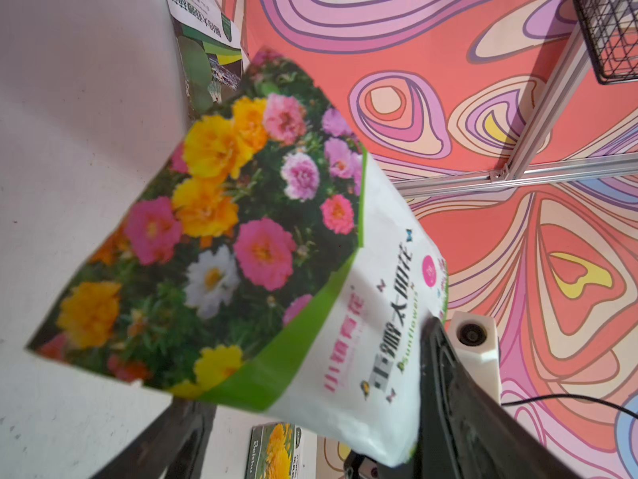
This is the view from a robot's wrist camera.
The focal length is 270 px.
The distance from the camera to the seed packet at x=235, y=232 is 3.1 in.
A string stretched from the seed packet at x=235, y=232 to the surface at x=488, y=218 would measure 27.2 in.
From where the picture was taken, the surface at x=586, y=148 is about 21.6 in away.
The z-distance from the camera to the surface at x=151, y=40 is 8.8 in.
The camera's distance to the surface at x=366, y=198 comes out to 4.4 in.
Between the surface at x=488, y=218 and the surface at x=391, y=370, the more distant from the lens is the surface at x=488, y=218.
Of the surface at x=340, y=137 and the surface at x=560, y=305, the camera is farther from the surface at x=560, y=305.
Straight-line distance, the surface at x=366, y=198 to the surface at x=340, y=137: 1.0 in.
